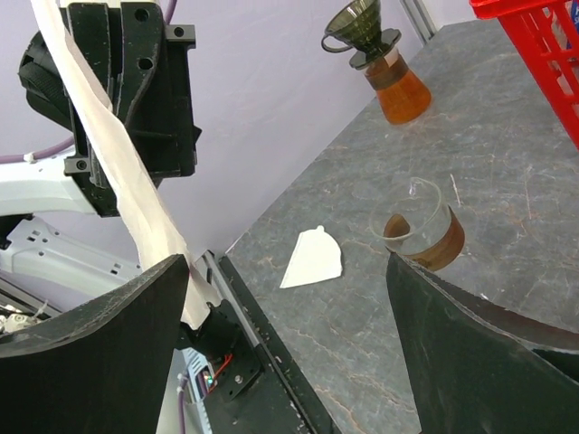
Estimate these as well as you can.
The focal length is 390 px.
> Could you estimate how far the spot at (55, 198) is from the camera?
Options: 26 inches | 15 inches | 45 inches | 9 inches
15 inches
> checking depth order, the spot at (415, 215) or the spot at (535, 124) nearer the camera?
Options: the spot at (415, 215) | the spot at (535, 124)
the spot at (415, 215)
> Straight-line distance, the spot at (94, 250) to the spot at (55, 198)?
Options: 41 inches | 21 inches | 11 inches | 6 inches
6 inches
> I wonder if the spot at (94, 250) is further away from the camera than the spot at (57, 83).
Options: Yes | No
Yes
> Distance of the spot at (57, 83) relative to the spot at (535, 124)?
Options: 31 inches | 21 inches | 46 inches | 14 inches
21 inches
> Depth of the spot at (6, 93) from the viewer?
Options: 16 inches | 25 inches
25 inches
